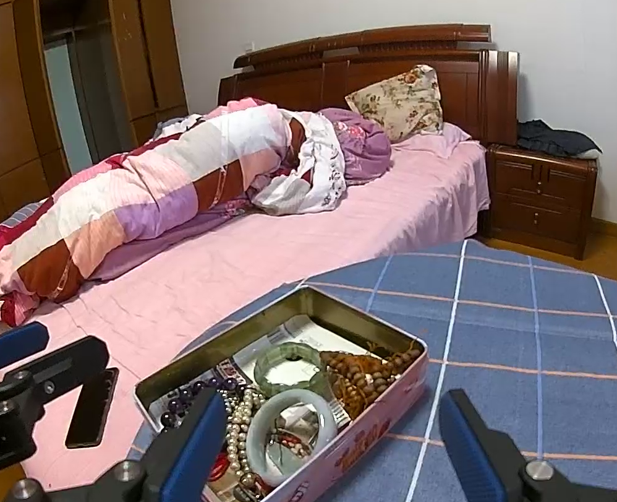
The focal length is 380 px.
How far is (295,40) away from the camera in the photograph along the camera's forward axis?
2.259 metres

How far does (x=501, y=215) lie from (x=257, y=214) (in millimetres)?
1159

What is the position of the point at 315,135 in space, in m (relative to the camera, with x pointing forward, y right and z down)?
(1.233, 0.021, -0.386)

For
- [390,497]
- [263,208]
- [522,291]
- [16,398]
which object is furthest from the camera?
[263,208]

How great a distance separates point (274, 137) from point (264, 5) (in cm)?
179.5

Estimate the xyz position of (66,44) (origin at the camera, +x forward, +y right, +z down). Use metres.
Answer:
(2.664, -2.287, -2.036)

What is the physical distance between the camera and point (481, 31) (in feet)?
5.002

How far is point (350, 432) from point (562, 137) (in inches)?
72.67

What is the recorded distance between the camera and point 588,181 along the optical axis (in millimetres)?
1282

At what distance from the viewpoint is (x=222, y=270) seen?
2.745ft

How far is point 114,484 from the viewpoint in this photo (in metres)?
0.063

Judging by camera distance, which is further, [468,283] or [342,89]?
[342,89]

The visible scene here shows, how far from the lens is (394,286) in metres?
0.419

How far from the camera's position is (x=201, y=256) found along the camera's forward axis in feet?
3.001

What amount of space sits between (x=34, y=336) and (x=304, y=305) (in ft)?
0.841

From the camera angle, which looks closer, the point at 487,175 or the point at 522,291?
the point at 522,291

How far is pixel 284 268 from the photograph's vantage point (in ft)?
2.640

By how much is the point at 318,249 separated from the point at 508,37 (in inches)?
64.31

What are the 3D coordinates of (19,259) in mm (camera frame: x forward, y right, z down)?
(771, -746, -5)

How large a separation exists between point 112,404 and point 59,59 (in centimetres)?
361.1

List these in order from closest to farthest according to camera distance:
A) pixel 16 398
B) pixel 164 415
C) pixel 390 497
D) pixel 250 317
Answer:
1. pixel 16 398
2. pixel 390 497
3. pixel 164 415
4. pixel 250 317

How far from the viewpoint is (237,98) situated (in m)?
2.504

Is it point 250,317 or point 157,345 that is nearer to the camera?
point 250,317
